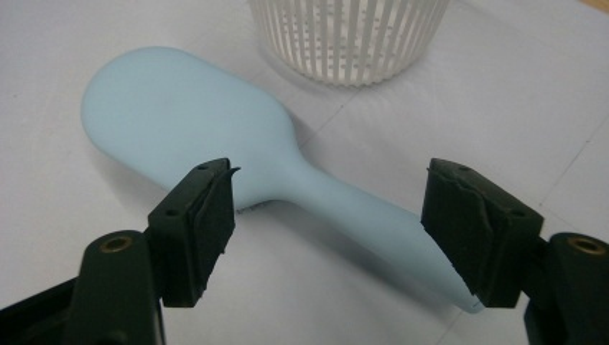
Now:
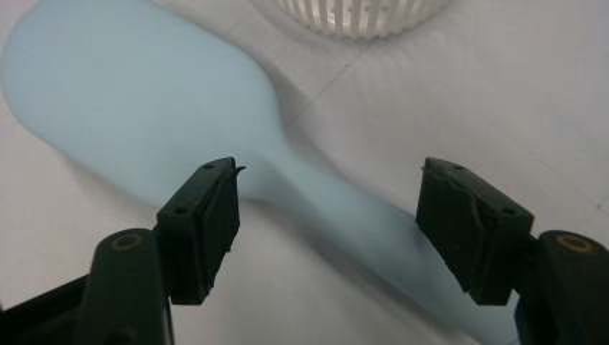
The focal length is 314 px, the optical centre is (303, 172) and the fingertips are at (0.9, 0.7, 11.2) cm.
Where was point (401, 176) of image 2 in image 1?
[392, 186]
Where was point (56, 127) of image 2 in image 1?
[118, 143]
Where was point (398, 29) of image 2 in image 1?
[379, 79]
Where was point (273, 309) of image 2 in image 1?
[290, 298]
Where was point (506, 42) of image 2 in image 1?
[460, 88]
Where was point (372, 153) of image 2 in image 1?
[367, 170]
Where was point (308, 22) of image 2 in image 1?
[312, 75]
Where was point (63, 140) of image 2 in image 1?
[123, 153]
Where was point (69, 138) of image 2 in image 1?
[128, 152]
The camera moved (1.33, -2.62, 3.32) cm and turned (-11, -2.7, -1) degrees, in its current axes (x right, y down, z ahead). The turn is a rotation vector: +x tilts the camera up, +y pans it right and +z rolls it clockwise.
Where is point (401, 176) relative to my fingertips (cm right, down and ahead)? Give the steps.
Match in image 1: (392, 186)
Lens distortion: small
With the camera's turn undone = (392, 186) rotated by (11, 2.7, 1) degrees = (409, 127)
Parallax in y = 127 − 176 = -49 px
Pixels from centre = 127 − 172 = -45 px
Depth = (focal length × move down − pixels from centre × move ahead) ÷ parallax = (314 × (-2.62) − (-45) × 3.32) ÷ (-49) = (-822.68 − (-149.4)) ÷ (-49) = -673.28 ÷ (-49) = 13.7 cm
Right of the camera = (x − centre x) × depth ÷ focal length = (401 − 303) × 13.7 ÷ 314 = 4.3 cm
Down from the camera = (y − centre y) × depth ÷ focal length = (176 − 172) × 13.7 ÷ 314 = 0.2 cm
Offset = (right, down, depth) − fingertips = (4.3, 0.2, 13.7) − (0.9, 0.7, 11.2) = (3.4, -0.5, 2.5) cm
Between the fingers? no
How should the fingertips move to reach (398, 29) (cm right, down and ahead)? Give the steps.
Match in image 1: (379, 79)
Lens distortion: small, but the parallax is too slight for a reliable depth
Estimated depth ≈ 14.6 cm
Right of the camera = (x − centre x) × depth ÷ focal length = (398 − 303) × 14.6 ÷ 314 = 4.4 cm
Down from the camera = (y − centre y) × depth ÷ focal length = (29 − 172) × 14.6 ÷ 314 = -6.6 cm
Offset = (right, down, depth) − fingertips = (4.4, -6.6, 14.6) − (0.9, 0.7, 11.2) = (3.5, -7.3, 3.4) cm
Between the fingers? no
